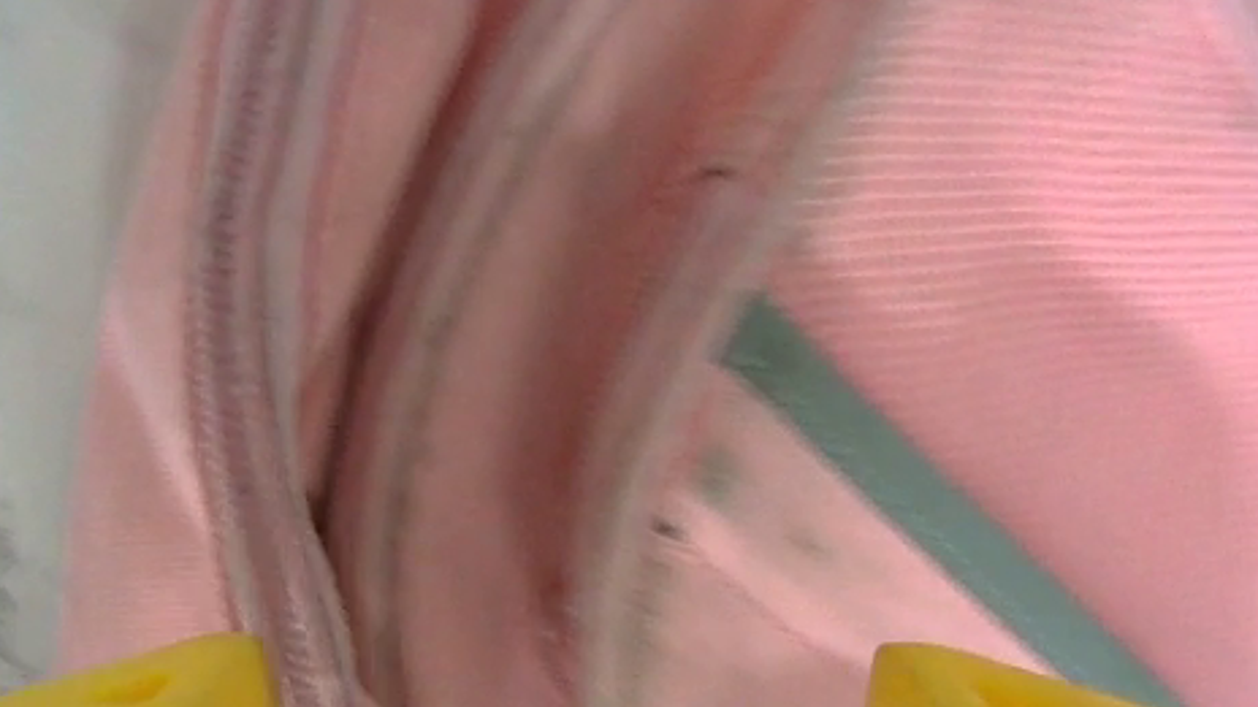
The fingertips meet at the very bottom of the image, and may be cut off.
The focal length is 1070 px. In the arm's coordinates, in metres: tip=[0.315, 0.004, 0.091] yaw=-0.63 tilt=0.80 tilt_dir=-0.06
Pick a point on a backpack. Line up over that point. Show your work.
Backpack: pixel (1001, 264)
Where the gripper would land: (344, 579)
Error right in the picture ≈ 0.093 m
Error up in the picture ≈ 0.038 m
Picture right, in the arm's axes = (cos(yaw), sin(yaw)) = (cos(-0.63), sin(-0.63)) = (0.808, -0.589)
Picture up, in the arm's axes = (-sin(yaw), cos(yaw)) = (0.589, 0.808)
Move = error right × picture right + error up × picture up = 0.093 × (0.808, -0.589) + 0.038 × (0.589, 0.808) = (0.098, -0.024) m
New position = tip + move = (0.315, 0.004) + (0.098, -0.024) = (0.413, -0.020) m
Distance to move = √(0.098² + (-0.024)²) = 0.101 m
Lined up to begin with (within 0.02 m)? 0.101 ≥ 0.02, so no
